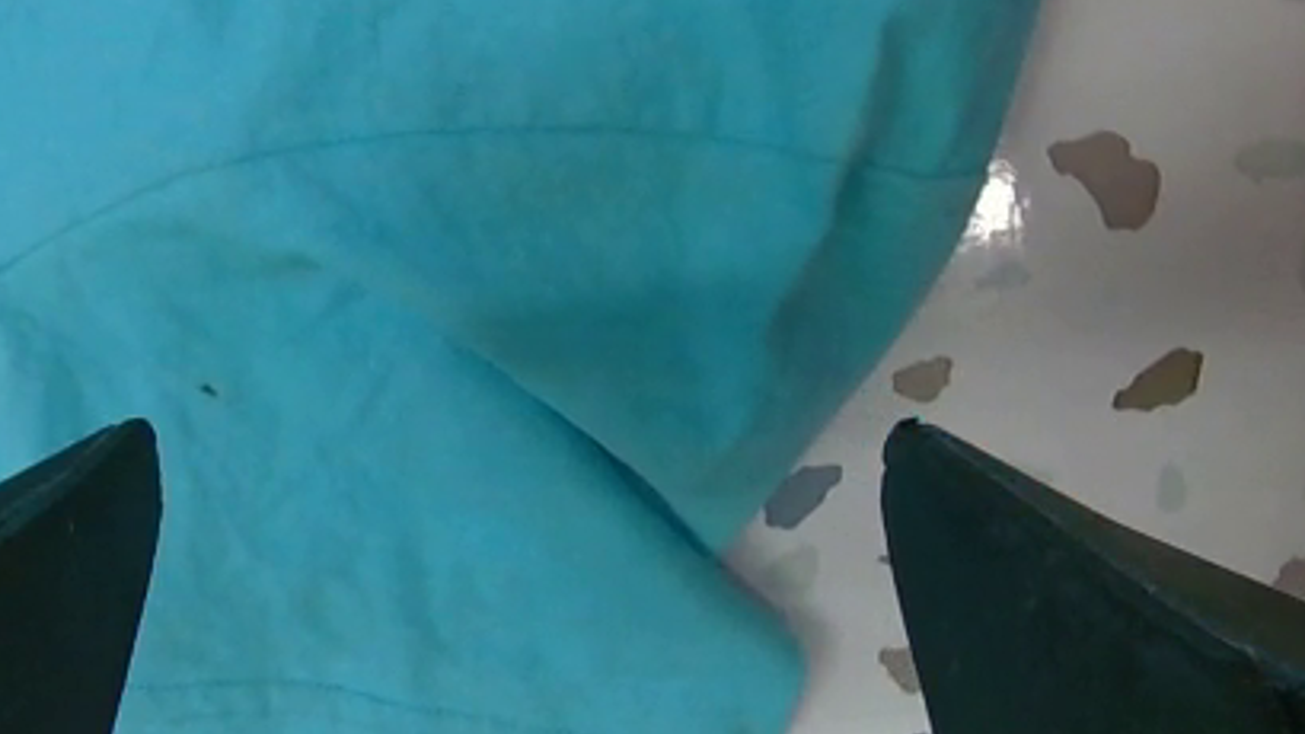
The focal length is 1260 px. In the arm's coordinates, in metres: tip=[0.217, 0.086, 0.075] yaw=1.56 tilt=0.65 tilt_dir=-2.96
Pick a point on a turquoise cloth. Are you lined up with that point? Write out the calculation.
Turquoise cloth: at (387, 7)
Going straight down, the gripper lands at: (577, 321)
Error right in the picture ≈ -0.031 m
Error up in the picture ≈ 0.052 m
Picture right, in the arm's axes = (cos(yaw), sin(yaw)) = (cos(1.56), sin(1.56)) = (0.011, 1.000)
Picture up, in the arm's axes = (-sin(yaw), cos(yaw)) = (-1.000, 0.011)
Move = error right × picture right + error up × picture up = -0.031 × (0.011, 1.000) + 0.052 × (-1.000, 0.011) = (-0.052, -0.030) m
Goal = tip + move = (0.217, 0.086) + (-0.052, -0.030) = (0.165, 0.056) m
Distance to move = √((-0.052)² + (-0.030)²) = 0.060 m
Lined up (within 0.02 m)? 0.060 ≥ 0.02, so no
